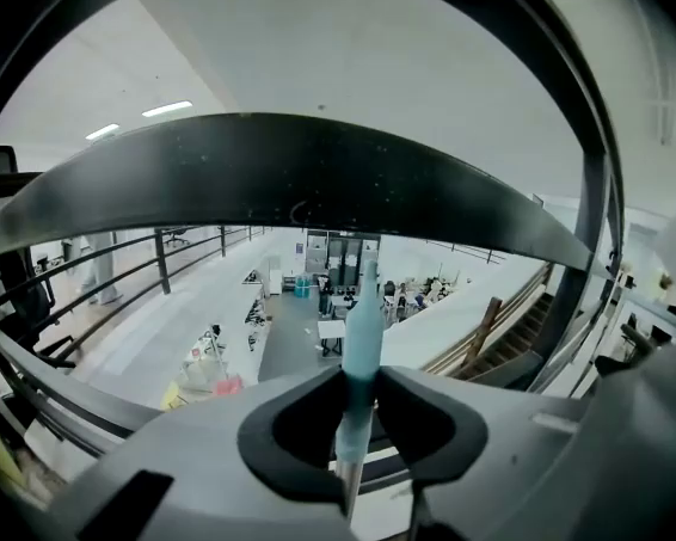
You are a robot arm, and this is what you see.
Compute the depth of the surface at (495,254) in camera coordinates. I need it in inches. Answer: 152.4
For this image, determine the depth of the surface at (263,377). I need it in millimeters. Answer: 3650
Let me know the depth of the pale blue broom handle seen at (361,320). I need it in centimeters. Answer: 8.8
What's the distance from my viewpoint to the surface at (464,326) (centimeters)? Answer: 225.8
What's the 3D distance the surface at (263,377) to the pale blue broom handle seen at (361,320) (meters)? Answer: 4.657
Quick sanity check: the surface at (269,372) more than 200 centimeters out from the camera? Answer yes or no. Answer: Yes.
